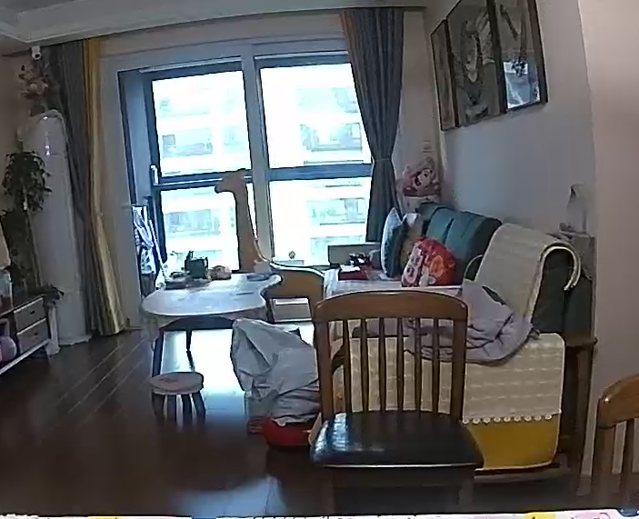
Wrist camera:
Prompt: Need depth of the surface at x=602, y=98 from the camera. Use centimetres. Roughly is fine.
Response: 205 cm.

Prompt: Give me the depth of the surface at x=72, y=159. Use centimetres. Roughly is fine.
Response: 480 cm.

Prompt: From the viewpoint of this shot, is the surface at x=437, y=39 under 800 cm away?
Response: Yes.

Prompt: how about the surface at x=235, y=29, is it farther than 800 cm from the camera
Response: No.

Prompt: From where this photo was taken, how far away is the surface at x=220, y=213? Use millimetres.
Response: 5325 mm.

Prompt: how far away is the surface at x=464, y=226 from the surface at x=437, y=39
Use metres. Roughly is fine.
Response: 1.49 m.

